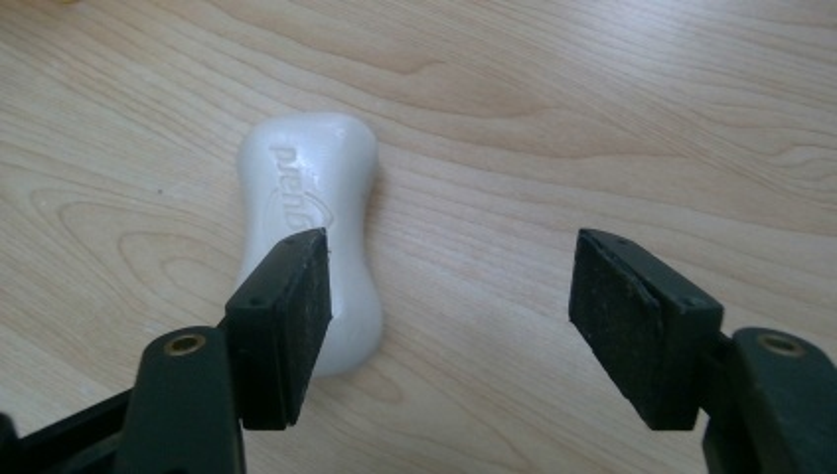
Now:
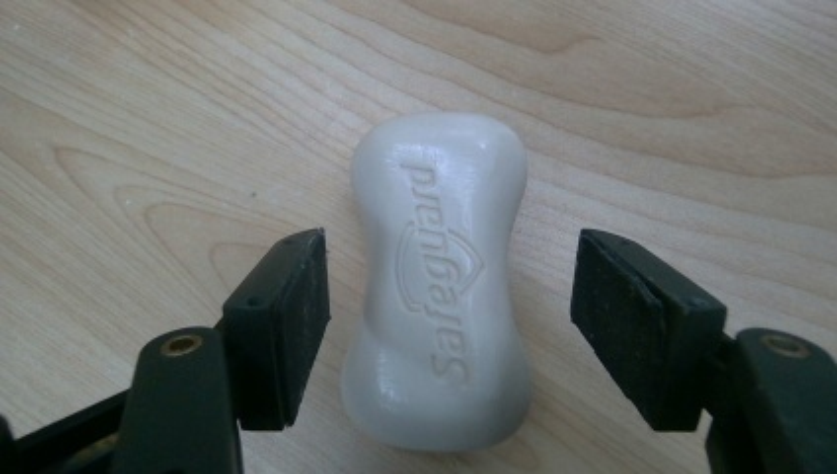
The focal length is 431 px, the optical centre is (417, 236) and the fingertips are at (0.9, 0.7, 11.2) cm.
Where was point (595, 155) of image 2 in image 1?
[442, 147]
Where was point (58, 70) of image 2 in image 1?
out of view
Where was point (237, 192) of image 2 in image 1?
[145, 190]
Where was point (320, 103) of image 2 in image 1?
[220, 116]
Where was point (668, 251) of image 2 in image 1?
[501, 217]
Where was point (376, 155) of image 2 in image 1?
[251, 142]
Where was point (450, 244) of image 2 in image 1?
[306, 203]
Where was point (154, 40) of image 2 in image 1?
[77, 71]
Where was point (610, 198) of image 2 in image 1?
[455, 179]
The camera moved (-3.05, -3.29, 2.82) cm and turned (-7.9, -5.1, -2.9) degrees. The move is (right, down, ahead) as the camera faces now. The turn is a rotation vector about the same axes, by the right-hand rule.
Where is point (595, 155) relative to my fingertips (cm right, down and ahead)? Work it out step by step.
In image 1: (442, 147)
Lens distortion: small
Without the rotation = (442, 147) rotated by (7.9, 5.1, 2.9) degrees = (489, 84)
Parallax in x = 489 - 595 = -106 px
Pixels from centre = 489 - 417 = 72 px
Depth = (focal length · move right - pixels from centre · move ahead) / parallax = (431 · (-3.05) - 72 · 2.82) / (-106) = (-1314.55 - 203.04) / (-106) = -1517.59 / (-106) = 14.3 cm
Right of the camera = (x - centre x) · depth / focal length = (595 - 417) · 14.3 / 431 = 5.9 cm
Down from the camera = (y - centre y) · depth / focal length = (155 - 236) · 14.3 / 431 = -2.7 cm
From the fingertips = (right, down, depth) - fingertips = (5.9, -2.7, 14.3) - (0.9, 0.7, 11.2) = (5.0, -3.4, 3.1) cm
Between the fingers? no
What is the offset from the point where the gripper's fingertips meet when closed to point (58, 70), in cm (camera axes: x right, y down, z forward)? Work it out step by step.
In image 1: out of view, so can't triangulate
Estimated depth ≈ 16.6 cm
Right of the camera ≈ -14.0 cm
Down from the camera ≈ -6.5 cm
From the fingertips = (right, down, depth) - fingertips = (-14.0, -6.5, 16.6) - (0.9, 0.7, 11.2) = (-14.9, -7.2, 5.4) cm
Between the fingers? no
